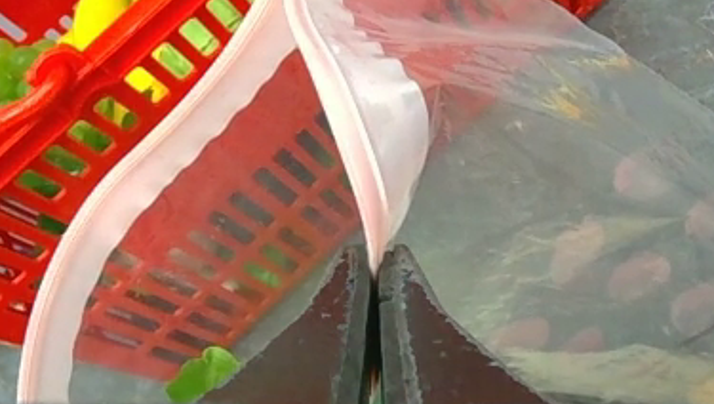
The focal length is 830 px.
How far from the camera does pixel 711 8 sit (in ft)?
1.566

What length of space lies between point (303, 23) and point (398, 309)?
70 millimetres

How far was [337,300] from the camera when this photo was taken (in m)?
0.115

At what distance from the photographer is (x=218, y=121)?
19.3cm

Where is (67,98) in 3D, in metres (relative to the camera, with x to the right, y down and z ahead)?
(-0.115, -0.041, 0.329)

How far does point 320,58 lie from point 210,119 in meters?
0.054

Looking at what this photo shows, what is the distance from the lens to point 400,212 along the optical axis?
13.2 cm

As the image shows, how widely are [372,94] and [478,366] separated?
0.194 feet

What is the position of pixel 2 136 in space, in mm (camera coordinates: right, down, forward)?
(-138, -26, 325)

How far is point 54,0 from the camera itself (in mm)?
605

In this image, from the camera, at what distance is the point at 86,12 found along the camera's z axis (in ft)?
1.773

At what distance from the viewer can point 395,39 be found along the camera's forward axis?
0.167 meters

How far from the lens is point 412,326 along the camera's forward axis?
0.337 ft

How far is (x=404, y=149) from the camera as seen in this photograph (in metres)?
0.134

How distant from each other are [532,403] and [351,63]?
81mm

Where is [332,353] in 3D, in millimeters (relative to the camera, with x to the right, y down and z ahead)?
(-3, 17, 95)
